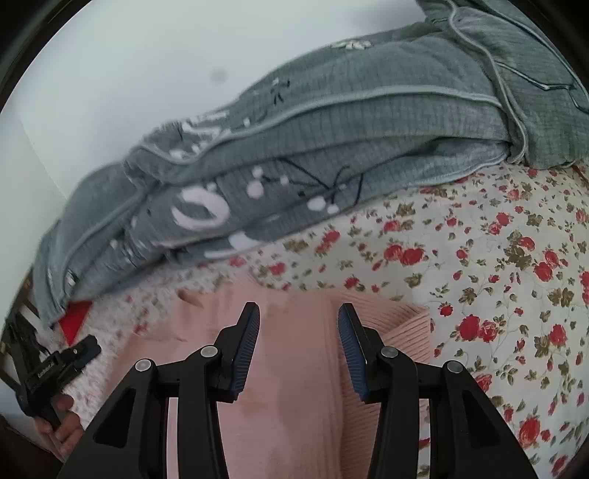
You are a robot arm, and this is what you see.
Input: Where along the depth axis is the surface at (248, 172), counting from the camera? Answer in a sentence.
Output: The depth of the surface at (248, 172) is 0.269 metres.
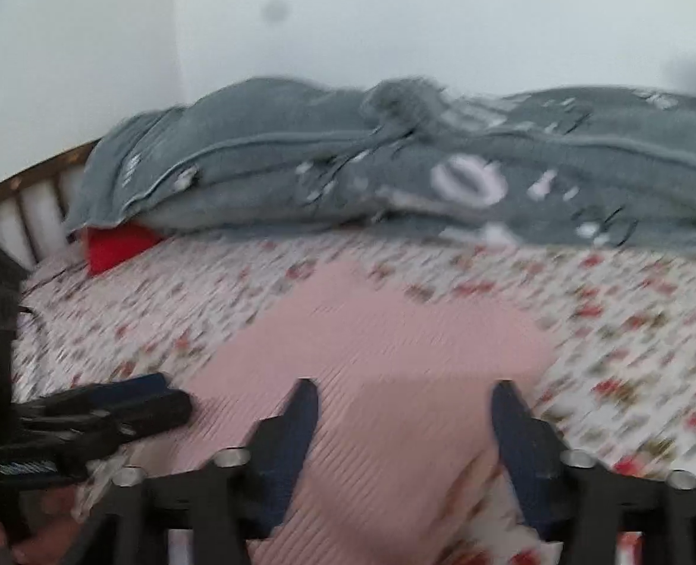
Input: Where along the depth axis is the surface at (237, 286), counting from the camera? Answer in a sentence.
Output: The depth of the surface at (237, 286) is 0.478 metres.
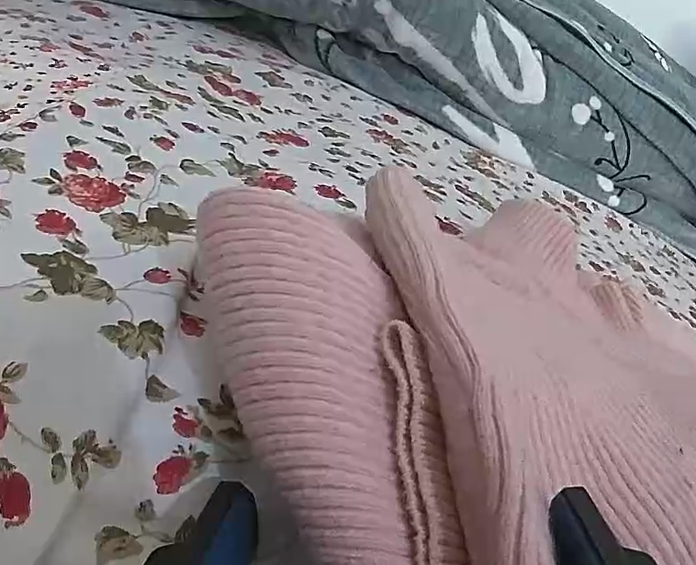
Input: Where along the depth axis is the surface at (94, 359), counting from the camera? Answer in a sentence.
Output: The depth of the surface at (94, 359) is 0.118 metres.
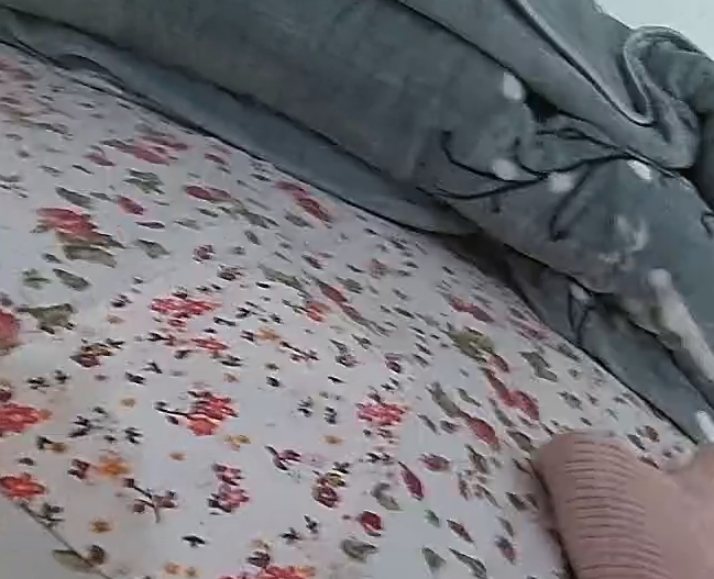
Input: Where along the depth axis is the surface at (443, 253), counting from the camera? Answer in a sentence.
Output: The depth of the surface at (443, 253) is 0.446 metres.
